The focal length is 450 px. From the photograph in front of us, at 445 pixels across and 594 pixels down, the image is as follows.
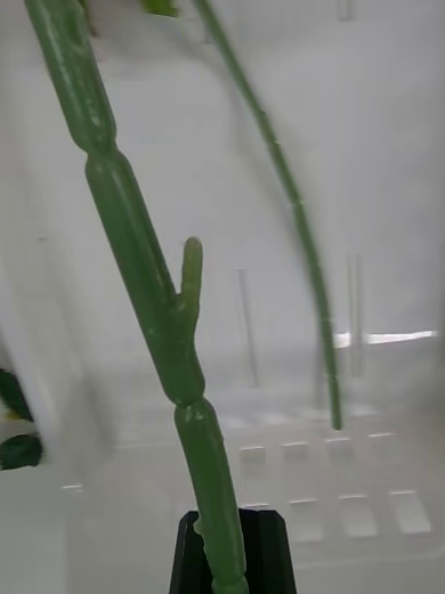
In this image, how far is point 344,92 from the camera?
193 millimetres

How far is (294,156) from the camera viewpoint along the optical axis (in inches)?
8.19

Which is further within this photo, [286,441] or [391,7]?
[286,441]

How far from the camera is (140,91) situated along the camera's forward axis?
7.83 inches

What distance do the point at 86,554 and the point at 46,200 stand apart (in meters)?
0.18

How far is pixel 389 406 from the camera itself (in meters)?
0.26

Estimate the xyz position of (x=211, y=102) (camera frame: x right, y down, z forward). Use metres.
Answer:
(-0.005, -0.087, 0.199)

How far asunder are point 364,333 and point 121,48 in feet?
0.60

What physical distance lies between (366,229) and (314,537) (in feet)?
0.50

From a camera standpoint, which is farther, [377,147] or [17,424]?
[17,424]

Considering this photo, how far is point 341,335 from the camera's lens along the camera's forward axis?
24.6cm

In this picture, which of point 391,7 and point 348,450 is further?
point 348,450

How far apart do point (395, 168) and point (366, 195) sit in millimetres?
17

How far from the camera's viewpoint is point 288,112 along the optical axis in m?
0.20

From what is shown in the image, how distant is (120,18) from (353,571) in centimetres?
26.0

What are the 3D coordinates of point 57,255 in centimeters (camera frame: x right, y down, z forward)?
(-8.5, -2.1, 23.2)

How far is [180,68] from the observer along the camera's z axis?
0.636 ft

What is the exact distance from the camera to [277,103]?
198 millimetres

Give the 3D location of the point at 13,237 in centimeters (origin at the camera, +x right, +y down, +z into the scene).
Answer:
(-10.0, -2.8, 21.3)

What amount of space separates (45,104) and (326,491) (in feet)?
0.78

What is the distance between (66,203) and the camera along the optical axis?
0.22m
